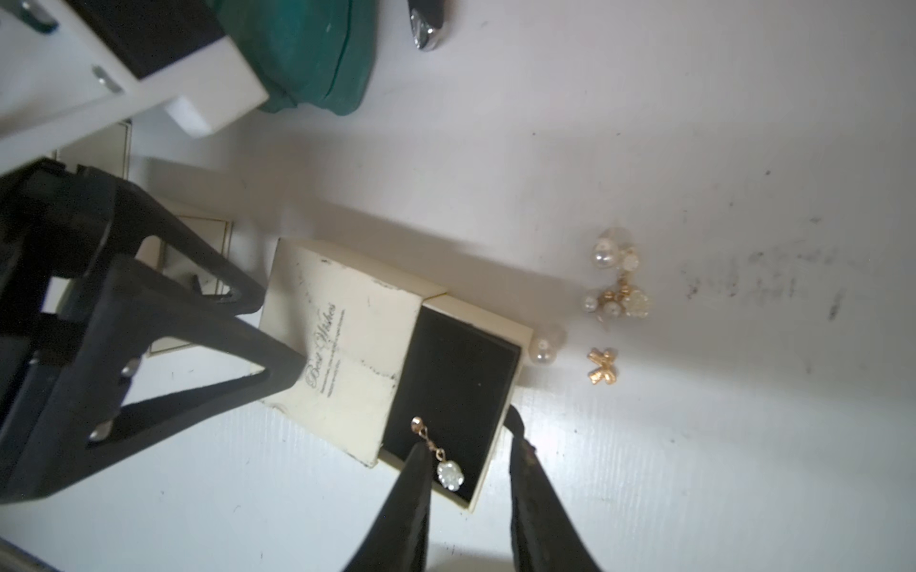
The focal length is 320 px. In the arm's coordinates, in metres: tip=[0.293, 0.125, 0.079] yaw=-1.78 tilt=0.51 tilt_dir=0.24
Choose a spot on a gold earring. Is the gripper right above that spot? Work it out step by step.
Gold earring: at (450, 473)
Spot straight below the gripper: (481, 416)
Error right in the image ≈ -0.013 m
Error up in the image ≈ -0.024 m
Image right, in the arm's axes = (cos(yaw), sin(yaw)) = (cos(-1.78), sin(-1.78)) = (-0.208, -0.978)
Image up, in the arm's axes = (-sin(yaw), cos(yaw)) = (0.978, -0.208)
Move = error right × image right + error up × image up = -0.013 × (-0.208, -0.978) + (-0.024) × (0.978, -0.208) = (-0.021, 0.018) m
New position = tip + move = (0.293, 0.125) + (-0.021, 0.018) = (0.272, 0.143) m
Distance to move = √((-0.021)² + 0.018²) = 0.028 m
Lined up (within 0.02 m)? 0.028 ≥ 0.02, so no
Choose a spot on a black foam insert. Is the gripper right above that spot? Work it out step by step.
Black foam insert: at (459, 362)
Spot straight below the gripper: (481, 416)
Error right in the image ≈ -0.009 m
Error up in the image ≈ 0.020 m
Image right, in the arm's axes = (cos(yaw), sin(yaw)) = (cos(-1.78), sin(-1.78)) = (-0.208, -0.978)
Image up, in the arm's axes = (-sin(yaw), cos(yaw)) = (0.978, -0.208)
Move = error right × image right + error up × image up = -0.009 × (-0.208, -0.978) + 0.020 × (0.978, -0.208) = (0.021, 0.005) m
New position = tip + move = (0.293, 0.125) + (0.021, 0.005) = (0.314, 0.130) m
Distance to move = √(0.021² + 0.005²) = 0.022 m
Lined up (within 0.02 m)? 0.022 ≥ 0.02, so no
